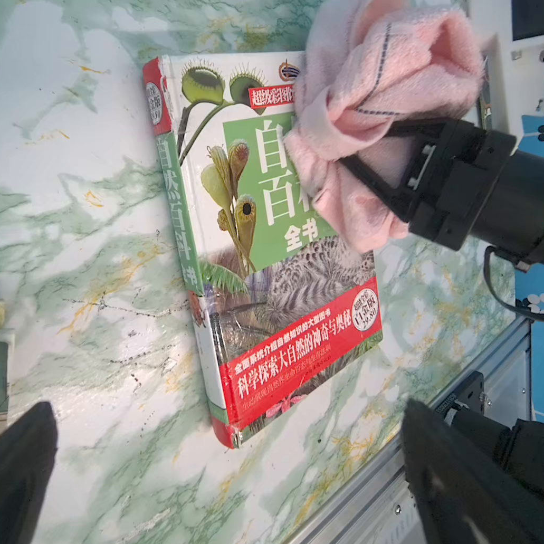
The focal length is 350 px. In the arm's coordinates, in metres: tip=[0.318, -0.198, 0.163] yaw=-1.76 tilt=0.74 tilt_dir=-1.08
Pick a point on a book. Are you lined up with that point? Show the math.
Book: pixel (280, 286)
Going straight down, the gripper lands at: (83, 304)
Gap right in the picture ≈ 0.138 m
Gap up in the picture ≈ -0.002 m
Picture right, in the arm's axes = (cos(yaw), sin(yaw)) = (cos(-1.76), sin(-1.76)) = (-0.188, -0.982)
Picture up, in the arm's axes = (-sin(yaw), cos(yaw)) = (0.982, -0.188)
Move = gap right × picture right + gap up × picture up = 0.138 × (-0.188, -0.982) + (-0.002) × (0.982, -0.188) = (-0.028, -0.135) m
Goal = tip + move = (0.318, -0.198) + (-0.028, -0.135) = (0.290, -0.333) m
Length of the move = √((-0.028)² + (-0.135)²) = 0.138 m
Lined up (within 0.02 m)? 0.138 ≥ 0.02, so no
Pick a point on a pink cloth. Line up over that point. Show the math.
Pink cloth: pixel (392, 64)
Going straight down, the gripper lands at: (83, 304)
Gap right in the picture ≈ 0.155 m
Gap up in the picture ≈ 0.135 m
Picture right, in the arm's axes = (cos(yaw), sin(yaw)) = (cos(-1.76), sin(-1.76)) = (-0.188, -0.982)
Picture up, in the arm's axes = (-sin(yaw), cos(yaw)) = (0.982, -0.188)
Move = gap right × picture right + gap up × picture up = 0.155 × (-0.188, -0.982) + 0.135 × (0.982, -0.188) = (0.103, -0.178) m
Goal = tip + move = (0.318, -0.198) + (0.103, -0.178) = (0.421, -0.376) m
Length of the move = √(0.103² + (-0.178)²) = 0.206 m
Lined up before the move (within 0.02 m)? 0.206 ≥ 0.02, so no
